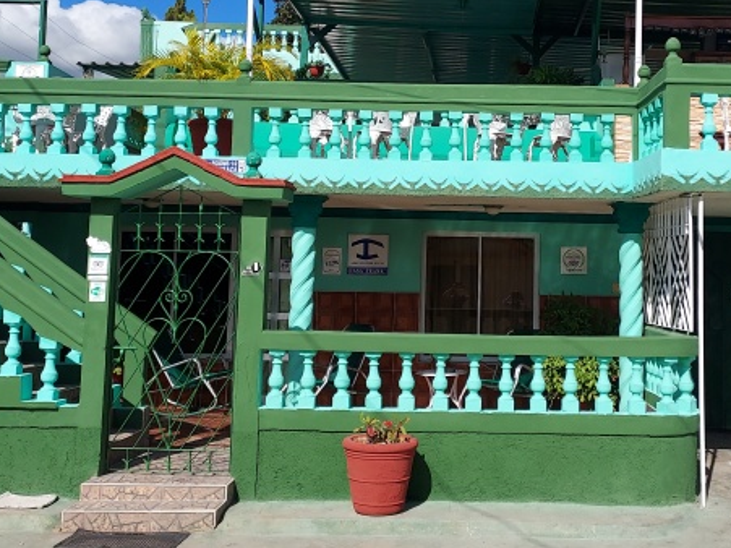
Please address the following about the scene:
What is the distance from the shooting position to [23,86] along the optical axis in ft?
32.7

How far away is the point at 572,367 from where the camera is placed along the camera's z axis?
8.24 m

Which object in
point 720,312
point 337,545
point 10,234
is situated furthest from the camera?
point 720,312

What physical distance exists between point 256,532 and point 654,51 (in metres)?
11.5

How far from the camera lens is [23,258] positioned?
9.02 metres

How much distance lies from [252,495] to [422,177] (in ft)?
10.9

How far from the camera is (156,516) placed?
783 cm

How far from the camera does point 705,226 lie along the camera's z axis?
11150 millimetres

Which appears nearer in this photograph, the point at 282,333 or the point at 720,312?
the point at 282,333

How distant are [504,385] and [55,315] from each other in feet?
12.8

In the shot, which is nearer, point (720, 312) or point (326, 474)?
point (326, 474)

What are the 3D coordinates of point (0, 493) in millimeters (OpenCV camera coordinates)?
(-2984, 1796, 8506)

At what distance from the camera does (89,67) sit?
18.2 m

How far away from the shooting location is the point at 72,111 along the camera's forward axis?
996cm

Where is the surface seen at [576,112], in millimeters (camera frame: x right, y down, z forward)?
(2116, -1621, 9175)

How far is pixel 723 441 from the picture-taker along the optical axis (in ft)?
36.2

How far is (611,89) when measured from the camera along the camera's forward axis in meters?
9.02

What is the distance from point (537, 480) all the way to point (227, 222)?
494 cm

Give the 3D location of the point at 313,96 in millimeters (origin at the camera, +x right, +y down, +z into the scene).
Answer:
(-513, -1803, 9545)

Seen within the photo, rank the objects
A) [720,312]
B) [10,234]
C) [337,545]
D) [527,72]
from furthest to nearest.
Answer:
1. [527,72]
2. [720,312]
3. [10,234]
4. [337,545]

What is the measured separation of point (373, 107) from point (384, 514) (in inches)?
155

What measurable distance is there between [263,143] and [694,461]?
16.9ft

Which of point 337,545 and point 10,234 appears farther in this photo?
point 10,234
